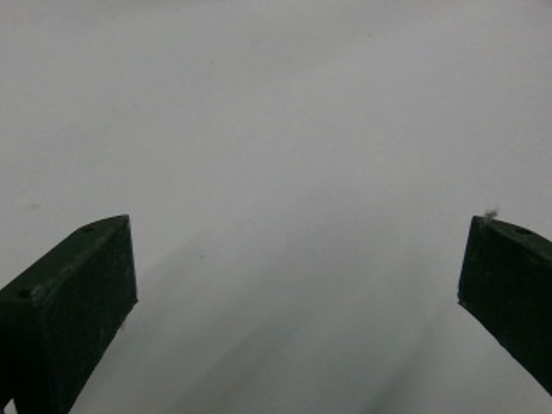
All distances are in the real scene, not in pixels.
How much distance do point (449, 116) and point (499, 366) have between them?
123 mm

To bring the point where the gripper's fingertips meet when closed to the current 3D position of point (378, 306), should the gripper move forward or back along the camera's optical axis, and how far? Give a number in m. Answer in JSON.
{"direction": "forward", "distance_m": 0.020}

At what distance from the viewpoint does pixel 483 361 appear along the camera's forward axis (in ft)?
0.40

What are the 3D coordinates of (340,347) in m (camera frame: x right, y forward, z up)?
(0.021, 0.125, -0.047)

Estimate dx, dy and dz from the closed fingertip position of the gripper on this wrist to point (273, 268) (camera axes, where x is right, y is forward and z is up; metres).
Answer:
(-0.007, 0.029, -0.016)

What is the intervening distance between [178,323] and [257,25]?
20.7cm

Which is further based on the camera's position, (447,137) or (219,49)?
(219,49)

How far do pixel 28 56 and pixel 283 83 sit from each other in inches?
6.60

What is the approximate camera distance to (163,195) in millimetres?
165

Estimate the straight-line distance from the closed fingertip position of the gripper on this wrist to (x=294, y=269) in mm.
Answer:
33

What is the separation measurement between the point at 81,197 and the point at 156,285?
0.196 feet

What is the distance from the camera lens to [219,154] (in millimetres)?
180

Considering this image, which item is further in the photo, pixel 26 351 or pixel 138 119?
pixel 138 119

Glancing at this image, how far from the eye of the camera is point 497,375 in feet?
0.39

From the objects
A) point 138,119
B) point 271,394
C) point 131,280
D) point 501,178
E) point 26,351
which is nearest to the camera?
point 26,351

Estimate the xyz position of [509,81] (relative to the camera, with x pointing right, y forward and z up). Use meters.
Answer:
(0.130, 0.212, 0.070)

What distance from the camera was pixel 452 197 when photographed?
0.16m

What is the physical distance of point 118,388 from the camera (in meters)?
0.12

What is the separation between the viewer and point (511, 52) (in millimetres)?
229

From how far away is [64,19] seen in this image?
262 mm

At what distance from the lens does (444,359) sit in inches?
4.82

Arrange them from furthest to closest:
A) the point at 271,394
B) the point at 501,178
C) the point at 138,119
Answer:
the point at 138,119 → the point at 501,178 → the point at 271,394

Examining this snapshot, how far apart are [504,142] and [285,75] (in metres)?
0.12

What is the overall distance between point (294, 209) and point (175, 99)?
100 millimetres

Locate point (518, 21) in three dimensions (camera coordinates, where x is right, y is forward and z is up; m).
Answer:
(0.160, 0.251, 0.123)

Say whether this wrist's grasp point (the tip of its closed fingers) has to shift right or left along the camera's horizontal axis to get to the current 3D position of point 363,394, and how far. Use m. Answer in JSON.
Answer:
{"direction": "right", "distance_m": 0.021}

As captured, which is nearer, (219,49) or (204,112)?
(204,112)
